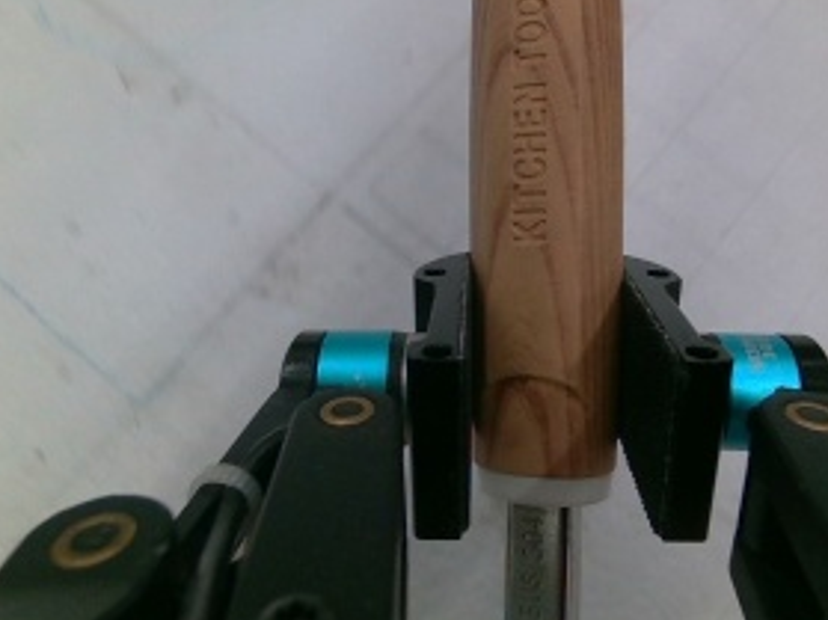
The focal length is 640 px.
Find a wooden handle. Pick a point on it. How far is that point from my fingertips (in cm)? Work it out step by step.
Where the fingertips would meet: pixel (537, 315), depth ≈ 11.2 cm
Wooden handle: pixel (544, 182), depth ≈ 8.2 cm
Ahead = object depth - fingertip depth = 8.2 - 11.2 = -3.0 cm
Right of the fingertips ≈ -0.2 cm
Down from the fingertips ≈ -1.9 cm
Straight-line distance = sqrt(ahead^2 + right^2 + down^2) = sqrt((-3.0)^2 + (-0.2)^2 + (-1.9)^2) = 3.6 cm
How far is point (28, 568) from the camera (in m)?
0.05
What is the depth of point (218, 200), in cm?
14.8
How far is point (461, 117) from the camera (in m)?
0.15
